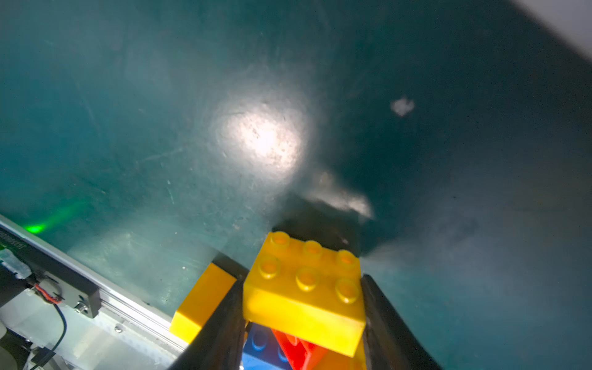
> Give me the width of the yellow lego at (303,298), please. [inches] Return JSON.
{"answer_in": 1.9}
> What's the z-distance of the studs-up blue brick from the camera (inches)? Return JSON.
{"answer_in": 4.5}
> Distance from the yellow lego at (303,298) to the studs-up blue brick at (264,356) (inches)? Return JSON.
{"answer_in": 2.5}
